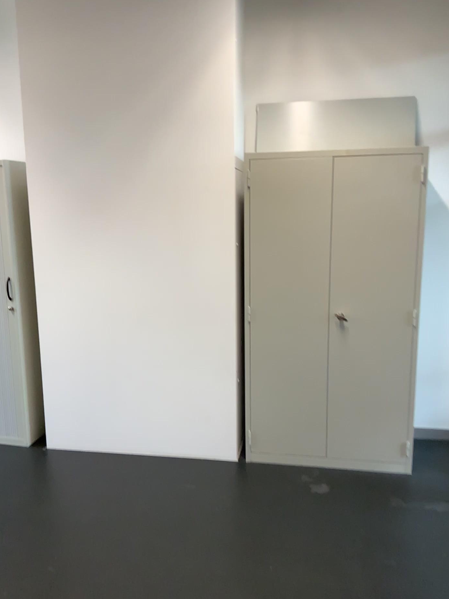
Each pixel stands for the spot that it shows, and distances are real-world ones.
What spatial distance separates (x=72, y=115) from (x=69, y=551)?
7.82ft

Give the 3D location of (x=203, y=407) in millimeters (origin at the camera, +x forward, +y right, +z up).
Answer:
(3299, -133, -688)

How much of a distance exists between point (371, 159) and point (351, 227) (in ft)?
1.25

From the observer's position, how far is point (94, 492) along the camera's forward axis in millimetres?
2935

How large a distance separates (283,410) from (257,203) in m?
1.26

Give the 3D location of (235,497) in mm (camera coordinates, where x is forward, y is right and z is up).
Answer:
(2870, 59, -1095)

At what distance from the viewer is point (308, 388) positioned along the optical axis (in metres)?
3.13

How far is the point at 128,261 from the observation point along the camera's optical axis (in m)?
3.20

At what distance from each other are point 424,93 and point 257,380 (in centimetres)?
206

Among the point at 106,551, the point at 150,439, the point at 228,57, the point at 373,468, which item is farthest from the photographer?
the point at 150,439

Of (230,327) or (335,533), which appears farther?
(230,327)

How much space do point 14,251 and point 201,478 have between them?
1.85m

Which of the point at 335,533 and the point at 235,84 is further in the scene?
the point at 235,84

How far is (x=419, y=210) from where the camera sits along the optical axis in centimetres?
283

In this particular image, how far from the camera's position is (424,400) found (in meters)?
3.53

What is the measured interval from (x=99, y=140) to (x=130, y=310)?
3.44ft

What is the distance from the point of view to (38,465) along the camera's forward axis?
3.27m

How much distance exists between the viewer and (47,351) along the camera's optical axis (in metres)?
3.40

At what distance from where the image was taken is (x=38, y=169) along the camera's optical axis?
3192 mm

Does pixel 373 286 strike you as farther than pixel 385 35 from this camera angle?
No

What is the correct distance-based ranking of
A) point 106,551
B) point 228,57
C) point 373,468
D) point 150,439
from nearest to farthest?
point 106,551, point 228,57, point 373,468, point 150,439

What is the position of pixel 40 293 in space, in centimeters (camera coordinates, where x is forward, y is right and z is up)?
(334, -118, 4)

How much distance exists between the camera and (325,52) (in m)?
3.27
